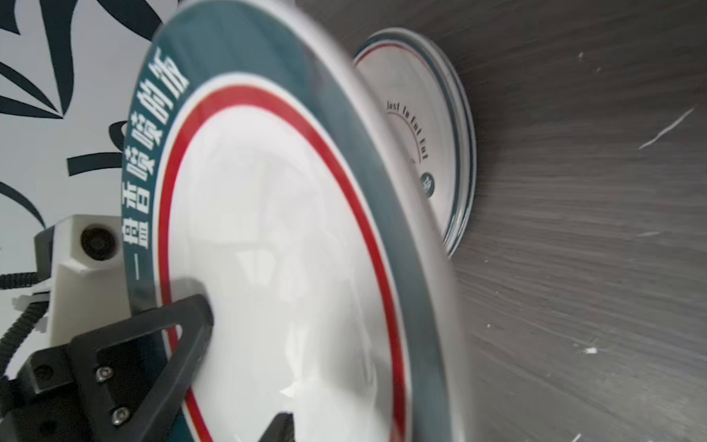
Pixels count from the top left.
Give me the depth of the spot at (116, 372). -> around 0.175 meters
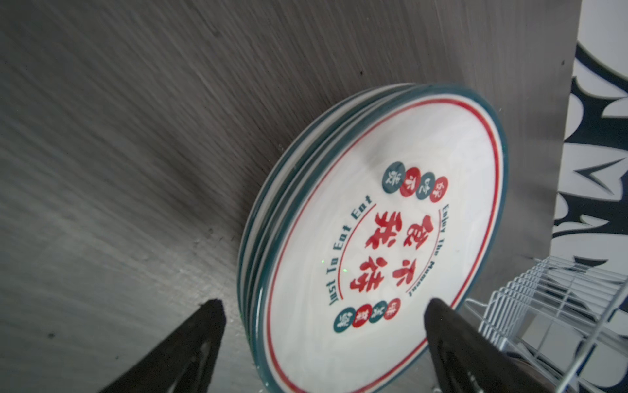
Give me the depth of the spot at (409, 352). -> around 0.183 meters
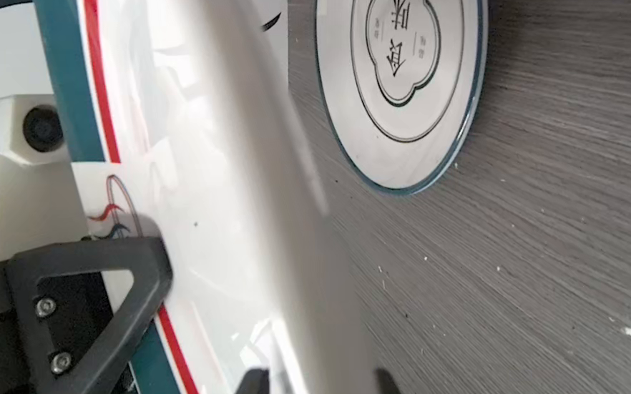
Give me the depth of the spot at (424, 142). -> around 0.275 meters
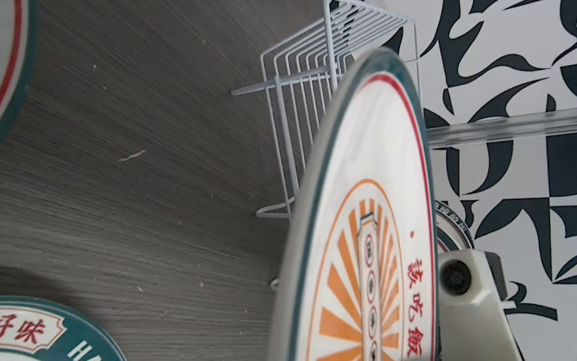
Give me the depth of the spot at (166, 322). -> around 0.275 meters
